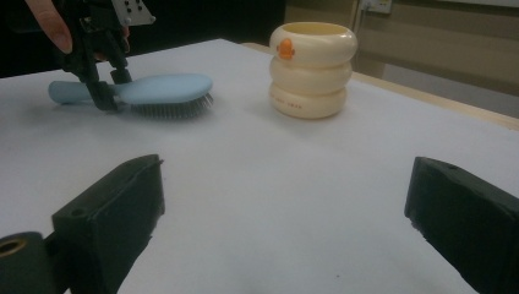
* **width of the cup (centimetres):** 10
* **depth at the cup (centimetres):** 28
